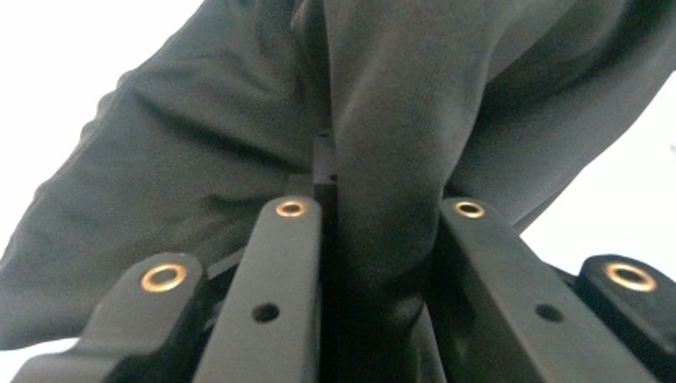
As far as I can tell, the dark fabric at (382, 135) is 0.076 metres from the camera.
The spot at pixel (280, 272) lies at roughly 0.062 metres from the camera.
From the viewpoint of this photo, the spot at pixel (346, 331) is 0.087 metres away.
A string stretched from the spot at pixel (405, 203) to the spot at pixel (210, 308) would measure 0.044 metres.
Looking through the camera, the spot at pixel (210, 308) is about 0.065 metres away.
The distance between the lens and the spot at pixel (421, 288) is 0.082 metres.
